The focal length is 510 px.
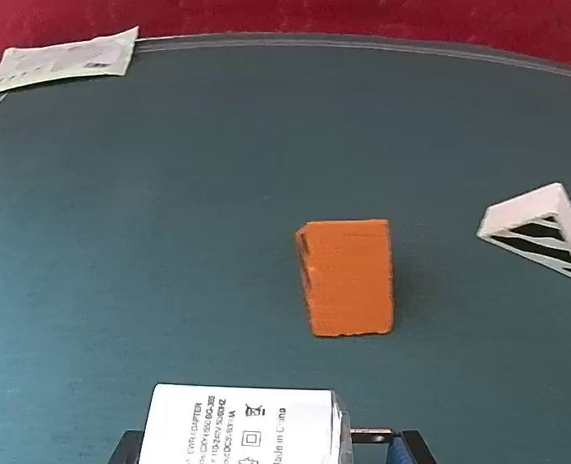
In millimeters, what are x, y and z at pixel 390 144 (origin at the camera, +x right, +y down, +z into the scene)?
(62, -53, 292)

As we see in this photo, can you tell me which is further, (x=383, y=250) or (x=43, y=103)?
(x=43, y=103)

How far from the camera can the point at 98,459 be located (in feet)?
0.44

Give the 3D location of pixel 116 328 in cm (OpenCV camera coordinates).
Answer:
(-6.2, 3.4, 17.7)

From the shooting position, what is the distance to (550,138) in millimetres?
320

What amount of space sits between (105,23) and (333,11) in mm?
228

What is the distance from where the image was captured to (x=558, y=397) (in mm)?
155

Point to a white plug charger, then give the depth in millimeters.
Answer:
(244, 455), 96 millimeters

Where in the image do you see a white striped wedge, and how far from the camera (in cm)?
(540, 233), 20.3 cm

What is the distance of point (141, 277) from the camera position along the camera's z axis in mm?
198

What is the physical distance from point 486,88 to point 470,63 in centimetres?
6.1

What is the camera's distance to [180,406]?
0.10 meters

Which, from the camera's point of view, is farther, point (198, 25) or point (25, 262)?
point (198, 25)

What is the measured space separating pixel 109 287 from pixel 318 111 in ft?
0.62

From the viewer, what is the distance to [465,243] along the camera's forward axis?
22.1 cm

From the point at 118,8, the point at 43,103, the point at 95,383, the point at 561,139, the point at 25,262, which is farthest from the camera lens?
the point at 118,8

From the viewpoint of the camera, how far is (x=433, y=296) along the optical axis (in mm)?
193

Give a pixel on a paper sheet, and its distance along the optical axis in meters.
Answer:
[60,71], 0.387 meters

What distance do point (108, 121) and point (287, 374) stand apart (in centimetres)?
22.7

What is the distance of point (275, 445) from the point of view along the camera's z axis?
0.319 feet
